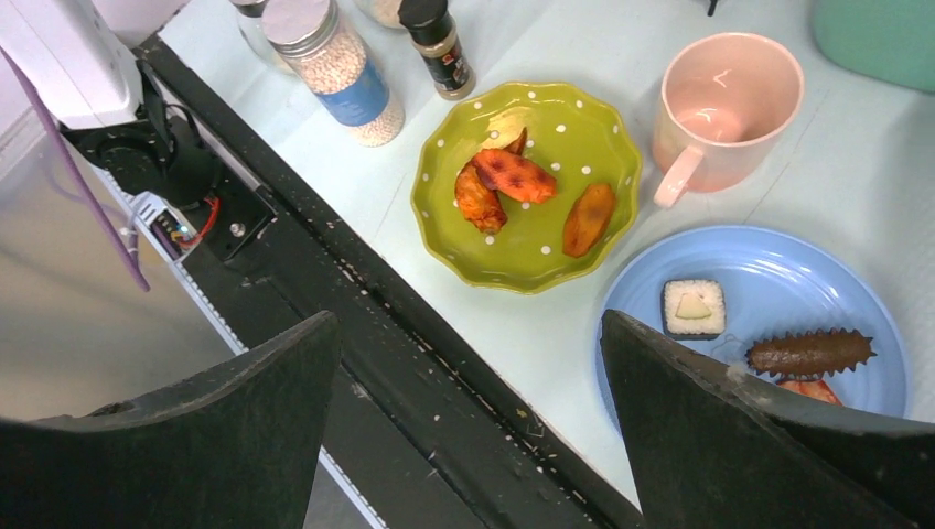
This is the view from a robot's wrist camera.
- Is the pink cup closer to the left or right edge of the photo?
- Right.
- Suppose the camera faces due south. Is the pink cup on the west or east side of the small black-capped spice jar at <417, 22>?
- West.
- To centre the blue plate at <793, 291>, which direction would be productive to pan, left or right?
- Right.
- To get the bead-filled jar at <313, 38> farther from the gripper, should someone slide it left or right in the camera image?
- Left.
